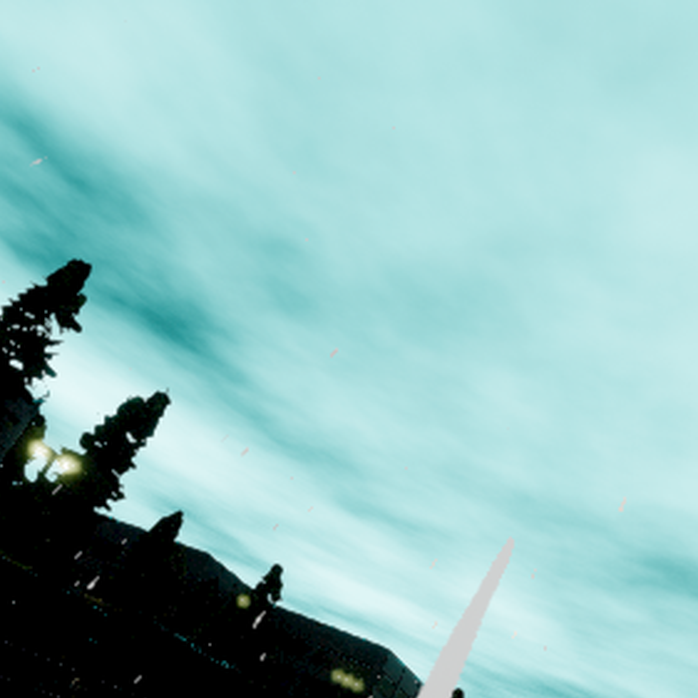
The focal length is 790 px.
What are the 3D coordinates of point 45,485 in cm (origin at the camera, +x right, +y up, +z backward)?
(-1664, -803, -4738)

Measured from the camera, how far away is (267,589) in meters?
66.5

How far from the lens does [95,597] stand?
36.6 metres

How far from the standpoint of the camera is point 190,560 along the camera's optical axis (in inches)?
3214

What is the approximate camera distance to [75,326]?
141ft

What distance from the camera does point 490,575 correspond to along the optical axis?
0.80 metres

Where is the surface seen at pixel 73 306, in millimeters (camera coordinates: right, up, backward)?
(-13430, 1841, -42494)

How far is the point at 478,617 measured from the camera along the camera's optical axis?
766 mm

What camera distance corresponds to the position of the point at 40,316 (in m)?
42.4

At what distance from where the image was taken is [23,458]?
7003 centimetres

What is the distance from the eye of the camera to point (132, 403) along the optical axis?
48862 mm

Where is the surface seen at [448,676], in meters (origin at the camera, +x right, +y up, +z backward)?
(0.10, -0.31, -0.72)
